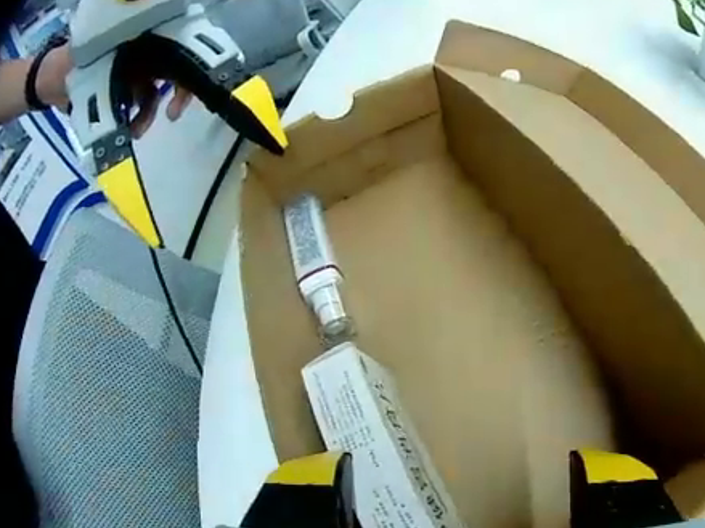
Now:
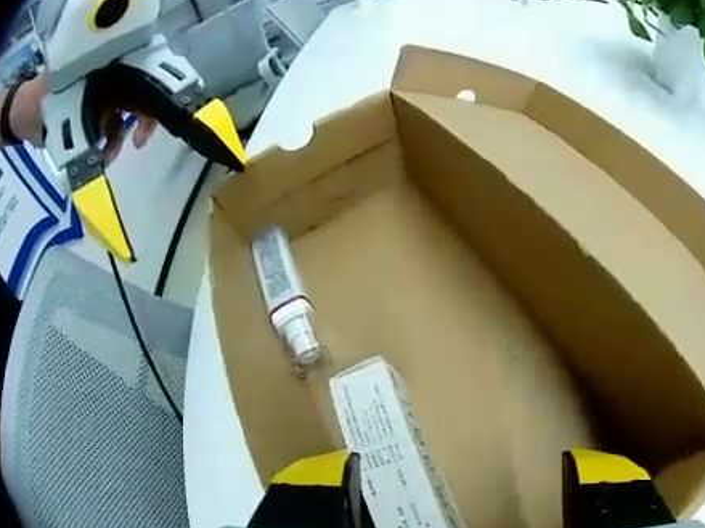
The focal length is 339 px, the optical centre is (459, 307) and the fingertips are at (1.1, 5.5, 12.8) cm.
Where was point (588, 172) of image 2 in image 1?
[630, 162]
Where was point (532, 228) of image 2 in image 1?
[573, 213]
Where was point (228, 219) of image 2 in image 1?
[262, 183]
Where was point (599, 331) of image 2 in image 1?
[632, 323]
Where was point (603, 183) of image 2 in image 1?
[644, 174]
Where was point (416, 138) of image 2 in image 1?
[459, 113]
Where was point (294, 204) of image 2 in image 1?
[329, 172]
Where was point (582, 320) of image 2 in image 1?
[615, 310]
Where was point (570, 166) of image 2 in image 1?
[613, 153]
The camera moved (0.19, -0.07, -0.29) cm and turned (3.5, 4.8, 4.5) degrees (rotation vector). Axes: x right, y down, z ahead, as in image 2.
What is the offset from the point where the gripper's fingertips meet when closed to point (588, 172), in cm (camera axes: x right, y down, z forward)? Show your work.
In image 1: (630, 162)
Lens distortion: too large to triangulate
Depth ~ 22.6 cm
Right of the camera ~ 9.7 cm
Down from the camera ~ -10.1 cm
From the fingertips = (right, down, depth) - fingertips = (9.7, -10.1, 22.6) - (1.1, 5.5, 12.8) = (8.6, -15.6, 9.8) cm
Is that point where the fingertips would close? no
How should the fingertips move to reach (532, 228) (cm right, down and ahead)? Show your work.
In image 1: (573, 213)
Lens distortion: small
Corrected for the turn = (573, 213) rotated by (-3.5, -4.8, -4.5) degrees = (534, 230)
Shift in x = 534 - 532 = 2 px, too small to triangulate
Depth ~ 15.7 cm
Right of the camera ~ 3.5 cm
Down from the camera ~ -3.8 cm
From the fingertips = (right, down, depth) - fingertips = (3.5, -3.8, 15.7) - (1.1, 5.5, 12.8) = (2.4, -9.3, 2.9) cm
Is that point where the fingertips would close? no
